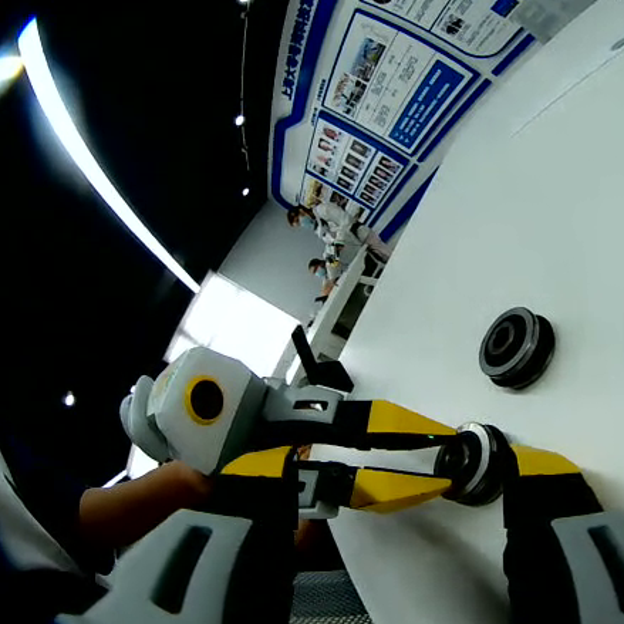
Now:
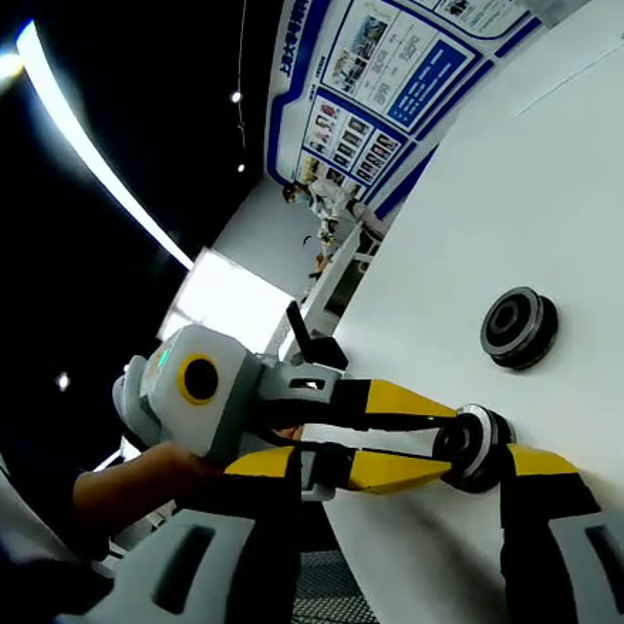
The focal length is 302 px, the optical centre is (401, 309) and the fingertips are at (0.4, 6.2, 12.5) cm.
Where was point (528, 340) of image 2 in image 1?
[524, 359]
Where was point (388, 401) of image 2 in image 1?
[389, 421]
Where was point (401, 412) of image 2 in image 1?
[402, 432]
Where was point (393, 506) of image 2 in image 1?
[396, 524]
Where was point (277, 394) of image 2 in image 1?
[282, 415]
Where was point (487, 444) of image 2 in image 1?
[486, 460]
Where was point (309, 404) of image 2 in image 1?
[312, 425]
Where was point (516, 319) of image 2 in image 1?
[513, 339]
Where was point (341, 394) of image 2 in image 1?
[343, 414]
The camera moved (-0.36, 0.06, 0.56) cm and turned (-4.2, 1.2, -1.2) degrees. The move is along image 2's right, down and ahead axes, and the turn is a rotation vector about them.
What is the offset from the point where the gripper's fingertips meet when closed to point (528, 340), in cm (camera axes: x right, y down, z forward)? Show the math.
Same point in image 1: (524, 359)
Lens distortion: small
Without the rotation = (524, 359) rotated by (4.2, -1.2, 1.2) degrees = (515, 339)
Disparity in x = 515 - 528 = -13 px
Pixels from centre = 515 - 401 = 114 px
Depth = (focal length * move right - pixels from centre * move ahead) / disparity = (302 * (-0.36) - 114 * 0.56) / (-13) = (-108.72 - 63.84) / (-13) = -172.56 / (-13) = 13.3 cm
Right of the camera: about 6.0 cm
Down from the camera: about 1.4 cm
From the fingertips = (right, down, depth) - fingertips = (6.0, 1.4, 13.3) - (0.4, 6.2, 12.5) = (5.6, -4.8, 0.8) cm
Between the fingers? no
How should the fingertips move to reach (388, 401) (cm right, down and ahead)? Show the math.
Same point in image 1: (389, 421)
Lens distortion: small
Without the rotation = (389, 421) rotated by (4.2, -1.2, 1.2) degrees = (381, 396)
Disparity in x = 381 - 388 = -7 px, too small to triangulate
Depth: about 14.6 cm
Right of the camera: about -0.6 cm
Down from the camera: about 4.6 cm
From the fingertips = (right, down, depth) - fingertips = (-0.6, 4.6, 14.6) - (0.4, 6.2, 12.5) = (-1.0, -1.6, 2.1) cm
Between the fingers? no
